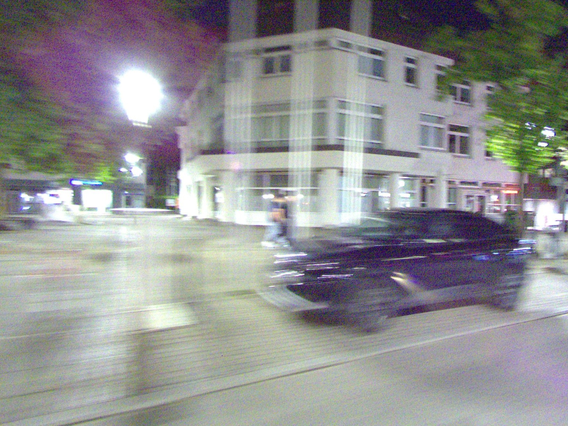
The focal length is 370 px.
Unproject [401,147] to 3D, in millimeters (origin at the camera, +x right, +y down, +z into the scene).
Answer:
(7461, -3962, 23118)

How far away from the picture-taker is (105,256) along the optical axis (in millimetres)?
10655

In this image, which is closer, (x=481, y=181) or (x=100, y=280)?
(x=100, y=280)

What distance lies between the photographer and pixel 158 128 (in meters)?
22.7

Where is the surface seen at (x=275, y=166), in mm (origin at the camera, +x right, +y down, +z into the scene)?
(-464, -2615, 21897)

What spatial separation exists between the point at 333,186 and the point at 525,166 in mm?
12691

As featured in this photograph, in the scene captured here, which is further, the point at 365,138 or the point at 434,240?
the point at 365,138

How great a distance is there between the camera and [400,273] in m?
4.67

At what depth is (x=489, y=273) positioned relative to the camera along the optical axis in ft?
17.3

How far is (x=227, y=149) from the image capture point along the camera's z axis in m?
22.1

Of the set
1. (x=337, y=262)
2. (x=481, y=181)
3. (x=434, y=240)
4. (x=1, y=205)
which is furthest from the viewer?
(x=481, y=181)

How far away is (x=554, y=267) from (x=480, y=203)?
19.8 meters

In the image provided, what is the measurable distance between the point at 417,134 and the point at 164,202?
1411 inches

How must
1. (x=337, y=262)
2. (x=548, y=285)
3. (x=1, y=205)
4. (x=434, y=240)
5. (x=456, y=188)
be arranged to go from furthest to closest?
(x=456, y=188) → (x=1, y=205) → (x=548, y=285) → (x=434, y=240) → (x=337, y=262)

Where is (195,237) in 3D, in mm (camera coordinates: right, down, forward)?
(-3716, 998, 16258)

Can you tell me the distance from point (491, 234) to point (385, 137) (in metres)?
18.0

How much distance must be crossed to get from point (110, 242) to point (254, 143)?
1155cm

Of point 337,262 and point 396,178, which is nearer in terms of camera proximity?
point 337,262

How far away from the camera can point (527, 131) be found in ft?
30.9

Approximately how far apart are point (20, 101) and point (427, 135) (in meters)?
21.6

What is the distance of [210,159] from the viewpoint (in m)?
23.0

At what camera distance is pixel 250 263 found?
9568 millimetres

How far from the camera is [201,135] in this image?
29326 millimetres
